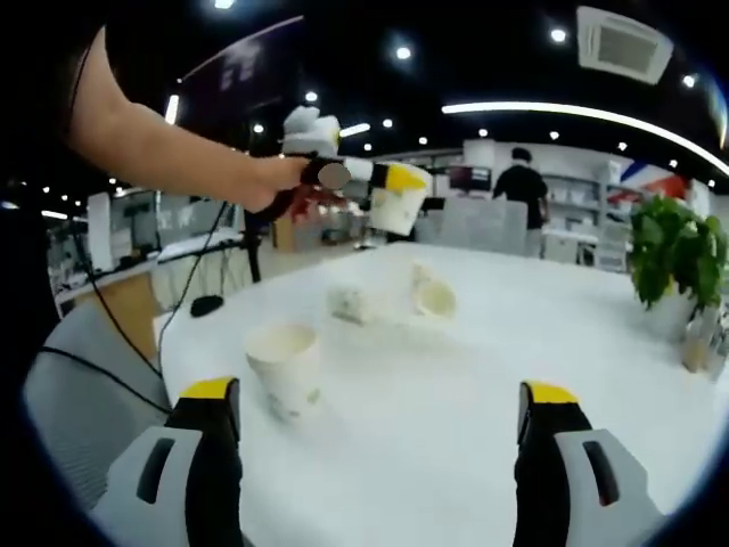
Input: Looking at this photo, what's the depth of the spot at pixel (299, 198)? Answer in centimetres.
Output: Approximately 29.9 cm.
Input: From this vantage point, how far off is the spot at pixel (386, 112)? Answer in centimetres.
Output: About 377.3 cm from the camera.
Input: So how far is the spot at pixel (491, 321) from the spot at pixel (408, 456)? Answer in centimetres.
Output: Straight line: 31.6 cm.
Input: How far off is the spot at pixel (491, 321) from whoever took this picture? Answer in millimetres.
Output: It's about 415 mm away.
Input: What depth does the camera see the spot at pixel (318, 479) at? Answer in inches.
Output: Close to 5.8 in.
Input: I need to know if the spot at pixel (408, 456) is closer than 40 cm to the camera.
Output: yes
